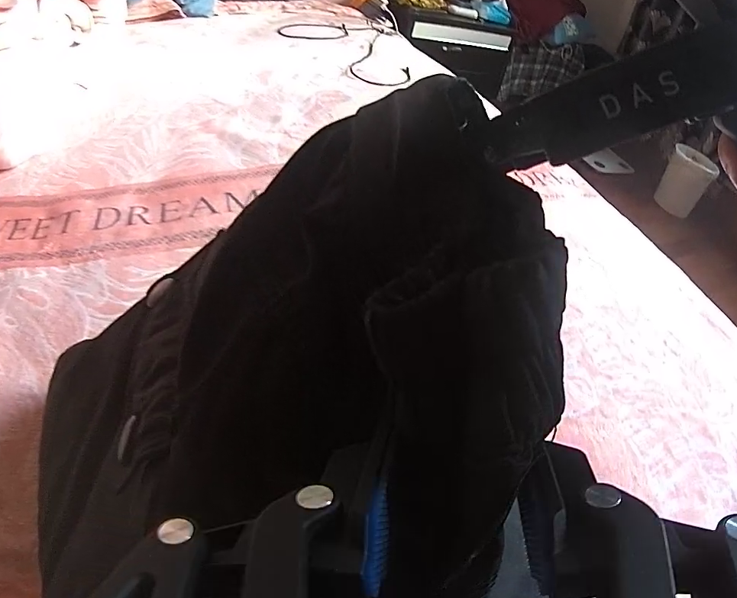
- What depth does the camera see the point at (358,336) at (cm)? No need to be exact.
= 12
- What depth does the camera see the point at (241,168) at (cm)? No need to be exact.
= 58
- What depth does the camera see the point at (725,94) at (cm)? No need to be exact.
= 8
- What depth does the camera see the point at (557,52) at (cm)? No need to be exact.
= 186
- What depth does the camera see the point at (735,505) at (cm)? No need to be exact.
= 30
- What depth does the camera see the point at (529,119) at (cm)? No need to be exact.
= 11
